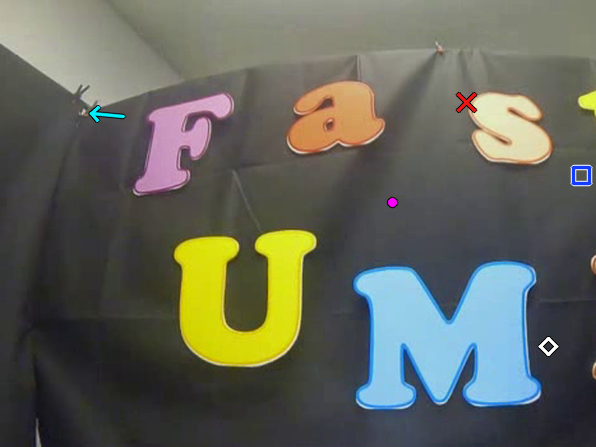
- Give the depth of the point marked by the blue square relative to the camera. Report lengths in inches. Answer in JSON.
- {"value_in": 30.2}
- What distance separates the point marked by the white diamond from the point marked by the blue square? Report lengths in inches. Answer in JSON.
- {"value_in": 17.5}
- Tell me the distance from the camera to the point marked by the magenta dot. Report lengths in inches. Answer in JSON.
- {"value_in": 32.9}
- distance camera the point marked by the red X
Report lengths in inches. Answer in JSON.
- {"value_in": 36.2}
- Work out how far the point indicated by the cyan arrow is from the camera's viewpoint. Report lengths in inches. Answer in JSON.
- {"value_in": 48.7}
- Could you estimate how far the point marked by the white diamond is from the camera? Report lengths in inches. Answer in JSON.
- {"value_in": 24.9}
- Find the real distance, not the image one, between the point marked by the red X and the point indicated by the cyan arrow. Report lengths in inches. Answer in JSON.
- {"value_in": 43.9}
